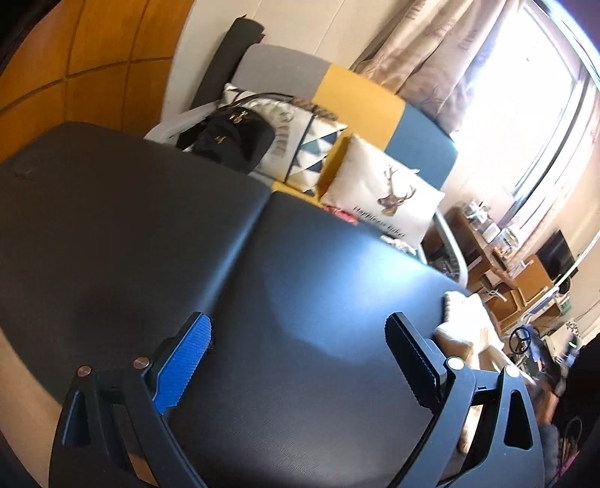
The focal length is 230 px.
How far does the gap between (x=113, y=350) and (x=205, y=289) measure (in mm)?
143

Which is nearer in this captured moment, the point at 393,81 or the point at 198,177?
the point at 198,177

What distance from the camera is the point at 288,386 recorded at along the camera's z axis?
229mm

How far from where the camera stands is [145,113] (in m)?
0.984

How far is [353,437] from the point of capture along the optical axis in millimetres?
204

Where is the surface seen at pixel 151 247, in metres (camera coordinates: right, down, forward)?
(-0.201, -0.006, 0.276)

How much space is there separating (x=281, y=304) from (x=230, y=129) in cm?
66.8

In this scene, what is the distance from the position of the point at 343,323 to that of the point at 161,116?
1.630 meters

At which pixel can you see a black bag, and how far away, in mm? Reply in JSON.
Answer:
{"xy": [229, 135], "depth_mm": 703}

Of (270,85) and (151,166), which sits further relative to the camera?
(270,85)

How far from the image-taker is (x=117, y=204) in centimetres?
29.4

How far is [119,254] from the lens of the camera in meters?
0.245

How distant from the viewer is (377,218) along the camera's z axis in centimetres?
90.9

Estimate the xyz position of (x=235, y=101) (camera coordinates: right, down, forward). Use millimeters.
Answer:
(-234, -579, 735)

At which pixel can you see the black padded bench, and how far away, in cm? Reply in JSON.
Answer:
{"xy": [158, 240], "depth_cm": 28.8}

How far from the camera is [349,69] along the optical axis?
34.82 inches

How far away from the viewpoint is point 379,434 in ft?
0.700

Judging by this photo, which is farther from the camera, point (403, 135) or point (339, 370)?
point (403, 135)

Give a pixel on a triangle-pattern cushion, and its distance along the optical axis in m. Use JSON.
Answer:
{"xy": [308, 150], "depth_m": 0.796}

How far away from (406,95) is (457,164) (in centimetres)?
58.5
